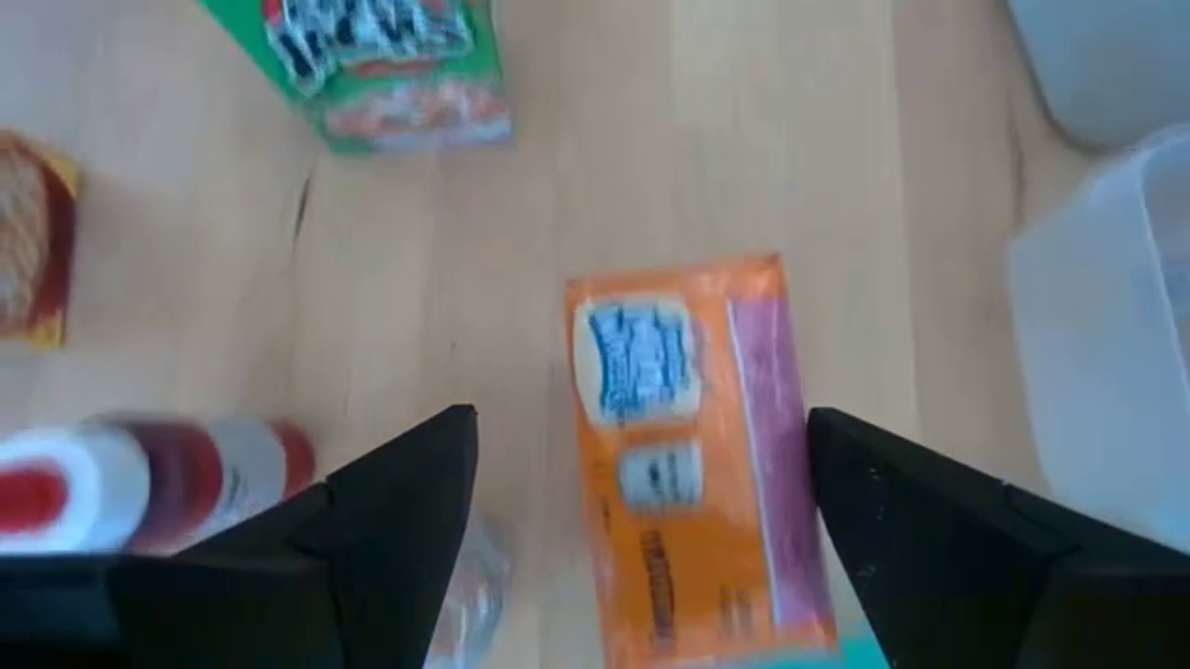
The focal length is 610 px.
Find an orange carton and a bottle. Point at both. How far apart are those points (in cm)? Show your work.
Orange carton: pixel (688, 393), depth ≈ 10.2 cm
Bottle: pixel (162, 476), depth ≈ 14.1 cm
Gap across the image ≈ 11.9 cm
Depth gap = 14.1 − 10.2 = 3.9 cm
Total distance = √(gap across the image² + depth gap²) = √(11.9² + 3.9²) = 12.5 cm
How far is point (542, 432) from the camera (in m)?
0.22
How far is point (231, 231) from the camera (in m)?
0.23
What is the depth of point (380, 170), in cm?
23.7
